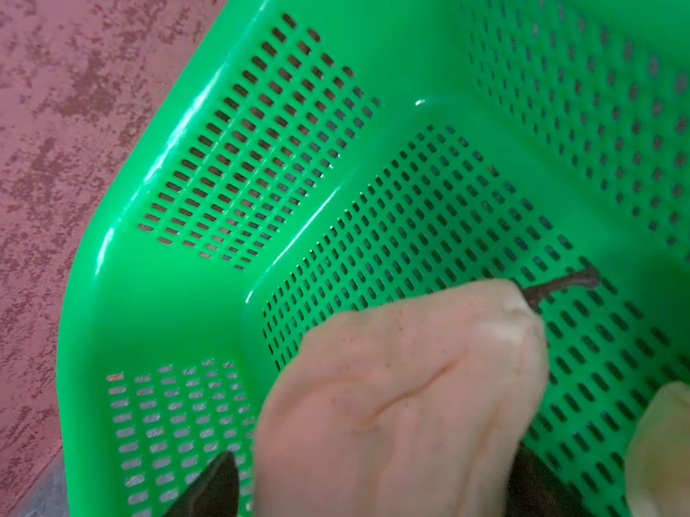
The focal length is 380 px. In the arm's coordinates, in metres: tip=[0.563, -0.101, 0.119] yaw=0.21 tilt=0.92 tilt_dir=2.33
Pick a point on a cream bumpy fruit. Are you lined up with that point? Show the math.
Cream bumpy fruit: pixel (402, 398)
Spot straight below the gripper: (364, 474)
Offset right in the picture ≈ 0.016 m
Offset up in the picture ≈ 0.017 m
Picture right, in the arm's axes = (cos(yaw), sin(yaw)) = (cos(0.21), sin(0.21)) = (0.978, 0.208)
Picture up, in the arm's axes = (-sin(yaw), cos(yaw)) = (-0.208, 0.978)
Move = offset right × picture right + offset up × picture up = 0.016 × (0.978, 0.208) + 0.017 × (-0.208, 0.978) = (0.012, 0.020) m
Target = tip + move = (0.563, -0.101) + (0.012, 0.020) = (0.575, -0.081) m
Length of the move = √(0.012² + 0.020²) = 0.023 m
Lined up (within 0.02 m)? 0.023 ≥ 0.02, so no
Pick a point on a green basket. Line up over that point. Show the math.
Green basket: pixel (419, 18)
Spot straight below the gripper: (364, 474)
Offset right in the picture ≈ 0.004 m
Offset up in the picture ≈ 0.166 m
Picture right, in the arm's axes = (cos(yaw), sin(yaw)) = (cos(0.21), sin(0.21)) = (0.978, 0.208)
Picture up, in the arm's axes = (-sin(yaw), cos(yaw)) = (-0.208, 0.978)
Move = offset right × picture right + offset up × picture up = 0.004 × (0.978, 0.208) + 0.166 × (-0.208, 0.978) = (-0.031, 0.163) m
Target = tip + move = (0.563, -0.101) + (-0.031, 0.163) = (0.532, 0.062) m
Length of the move = √((-0.031)² + 0.163²) = 0.166 m
Already lined up (within 0.02 m)? 0.166 ≥ 0.02, so no
